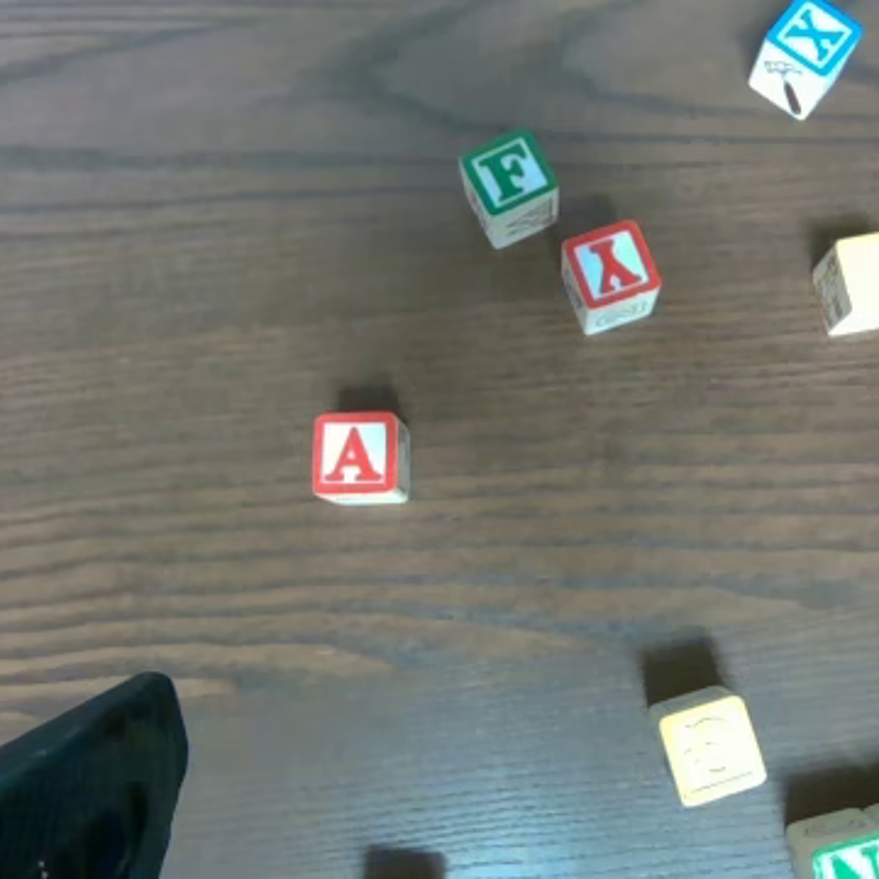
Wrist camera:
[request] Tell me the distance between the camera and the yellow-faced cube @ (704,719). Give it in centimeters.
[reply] The yellow-faced cube @ (704,719) is at a depth of 27.2 cm.
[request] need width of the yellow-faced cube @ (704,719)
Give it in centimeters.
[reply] The span of the yellow-faced cube @ (704,719) from edge to edge is 3.0 cm.
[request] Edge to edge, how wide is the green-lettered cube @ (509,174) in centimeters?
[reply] The real width of the green-lettered cube @ (509,174) is roughly 3.5 cm.
